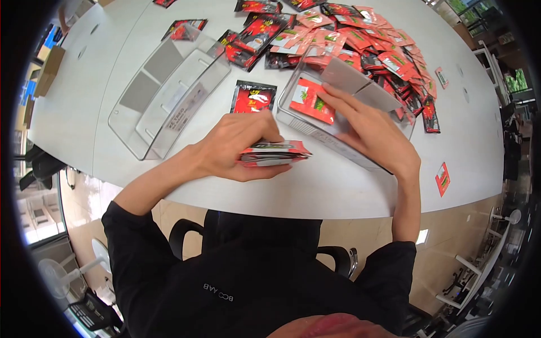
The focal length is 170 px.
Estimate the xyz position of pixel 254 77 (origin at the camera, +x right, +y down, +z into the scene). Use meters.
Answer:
(-0.042, -0.137, 0.275)

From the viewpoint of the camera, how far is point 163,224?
903mm

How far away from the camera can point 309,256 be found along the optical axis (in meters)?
0.451

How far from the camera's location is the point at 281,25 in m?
0.263

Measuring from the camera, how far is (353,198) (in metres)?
0.287

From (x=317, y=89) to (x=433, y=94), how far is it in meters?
0.357

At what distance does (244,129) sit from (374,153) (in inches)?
6.90

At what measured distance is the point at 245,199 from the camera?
26.5 cm

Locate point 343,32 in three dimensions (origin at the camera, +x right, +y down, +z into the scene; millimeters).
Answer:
(131, -250, 265)

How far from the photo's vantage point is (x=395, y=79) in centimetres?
27.8

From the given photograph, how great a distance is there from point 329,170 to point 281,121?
0.376ft

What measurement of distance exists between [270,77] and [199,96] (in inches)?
4.91

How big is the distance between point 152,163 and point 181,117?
0.103 m

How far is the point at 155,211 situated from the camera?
88.9 cm

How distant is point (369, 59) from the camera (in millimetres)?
273

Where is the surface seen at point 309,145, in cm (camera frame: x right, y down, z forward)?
(5.0, -1.9, 27.9)

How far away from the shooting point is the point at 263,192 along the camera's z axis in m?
0.271
